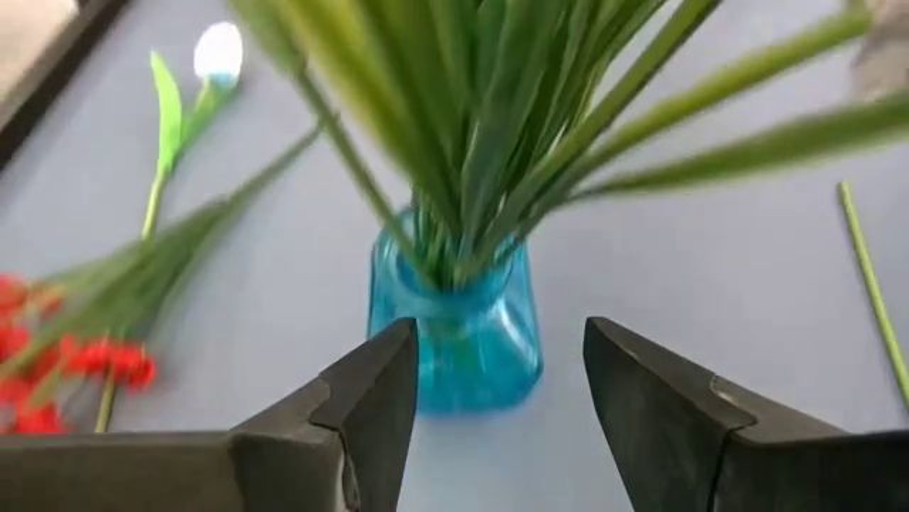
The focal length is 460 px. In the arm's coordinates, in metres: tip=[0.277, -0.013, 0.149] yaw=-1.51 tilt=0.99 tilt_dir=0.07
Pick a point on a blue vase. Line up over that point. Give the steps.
Blue vase: pixel (480, 356)
Where the gripper would land: (485, 475)
Error right in the picture ~ -0.004 m
Error up in the picture ~ 0.024 m
Picture right, in the arm's axes = (cos(yaw), sin(yaw)) = (cos(-1.51), sin(-1.51)) = (0.061, -0.998)
Picture up, in the arm's axes = (-sin(yaw), cos(yaw)) = (0.998, 0.061)
Move = error right * picture right + error up * picture up = -0.004 * (0.061, -0.998) + 0.024 * (0.998, 0.061) = (0.024, 0.005) m
Goal = tip + move = (0.277, -0.013) + (0.024, 0.005) = (0.301, -0.008) m
Distance to move = sqrt(0.024**2 + 0.005**2) = 0.025 m
Lined up to begin with (within 0.02 m)? 0.025 >= 0.02, so no
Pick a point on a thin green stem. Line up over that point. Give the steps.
Thin green stem: pixel (885, 326)
Where the gripper would land: (485, 475)
Error right in the picture ~ 0.231 m
Error up in the picture ~ 0.075 m
Picture right, in the arm's axes = (cos(yaw), sin(yaw)) = (cos(-1.51), sin(-1.51)) = (0.061, -0.998)
Picture up, in the arm's axes = (-sin(yaw), cos(yaw)) = (0.998, 0.061)
Move = error right * picture right + error up * picture up = 0.231 * (0.061, -0.998) + 0.075 * (0.998, 0.061) = (0.089, -0.226) m
Goal = tip + move = (0.277, -0.013) + (0.089, -0.226) = (0.366, -0.239) m
Distance to move = sqrt(0.089**2 + (-0.226)**2) = 0.243 m
Lined up to begin with (within 0.02 m)? 0.243 >= 0.02, so no
